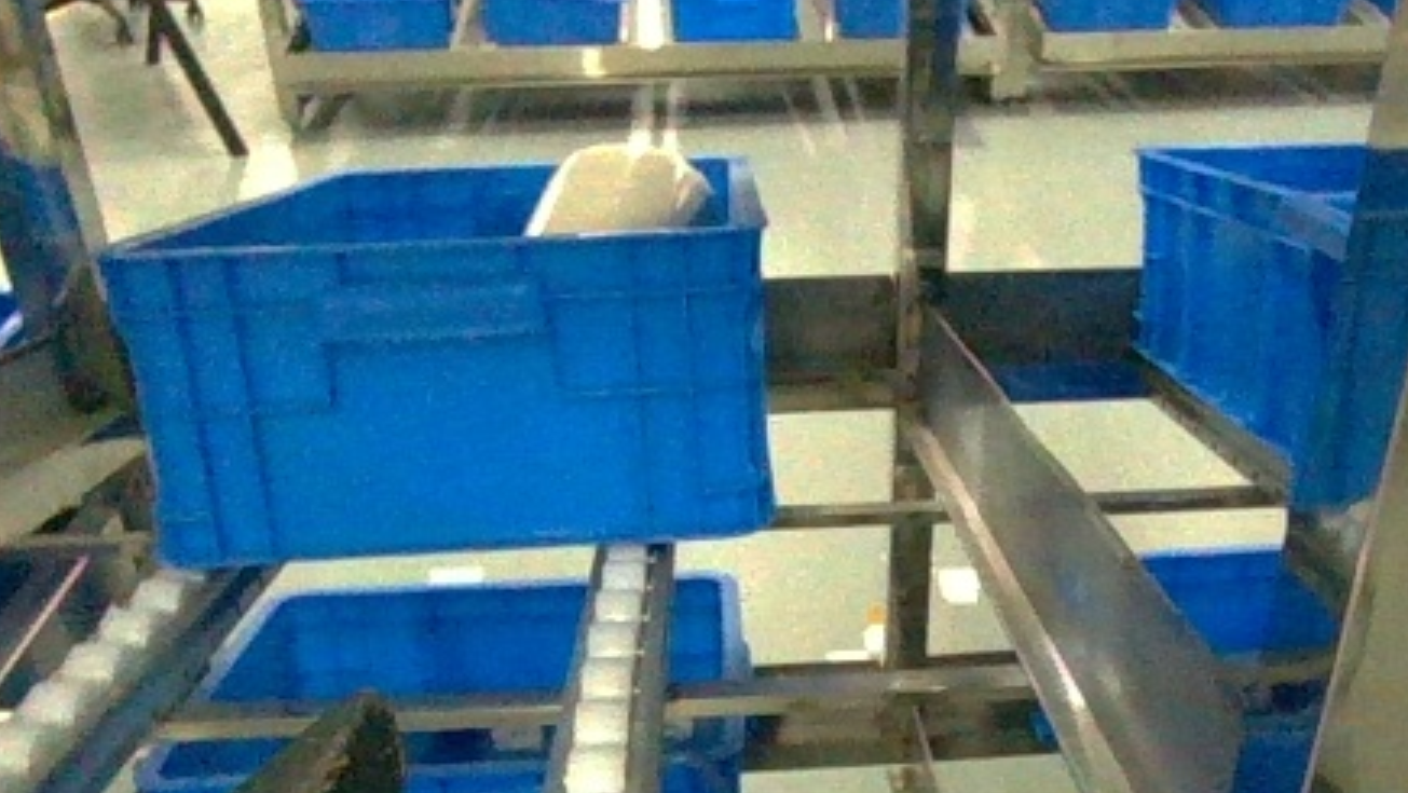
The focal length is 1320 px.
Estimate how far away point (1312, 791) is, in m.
0.34
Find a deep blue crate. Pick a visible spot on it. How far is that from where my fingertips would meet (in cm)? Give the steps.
Where the fingertips would meet: at (959, 748), depth ~ 10.0 cm
Deep blue crate: at (441, 351), depth ~ 62.8 cm
Forward = object depth - fingertip depth = 62.8 - 10.0 = 52.8 cm
Right of the fingertips ~ -20.1 cm
Down from the fingertips ~ -7.0 cm
Total distance = sqrt(forward**2 + right**2 + down**2) = sqrt(52.8**2 + (-20.1)**2 + (-7.0)**2) = 56.9 cm
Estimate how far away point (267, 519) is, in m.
0.65
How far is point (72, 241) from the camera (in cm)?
94.6
